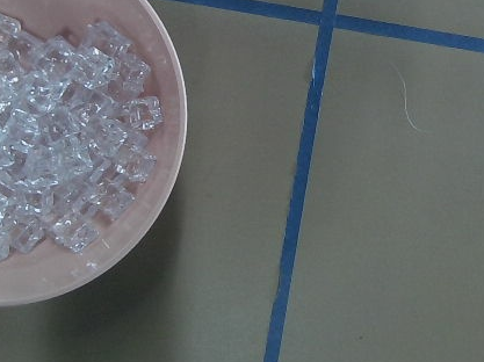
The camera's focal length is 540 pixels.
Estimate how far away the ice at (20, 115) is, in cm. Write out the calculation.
Physical size ≈ 14.9 cm
Edge pixels: (5, 15), (40, 241)
Size in the image = √((40 - 5)² + (241 - 15)²) = 229 px
Distance from the camera = focal length × physical size / size in the image = 540 × 14.9 / 229 = 35.1 cm
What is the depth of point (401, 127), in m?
0.386
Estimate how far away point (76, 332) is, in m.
0.378
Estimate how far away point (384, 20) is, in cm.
38.8
